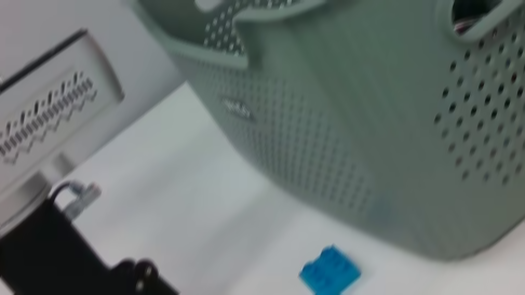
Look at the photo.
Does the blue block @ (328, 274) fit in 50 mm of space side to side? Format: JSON {"answer": true}
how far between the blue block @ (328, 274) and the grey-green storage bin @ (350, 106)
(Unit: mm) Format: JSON {"answer_mm": 139}
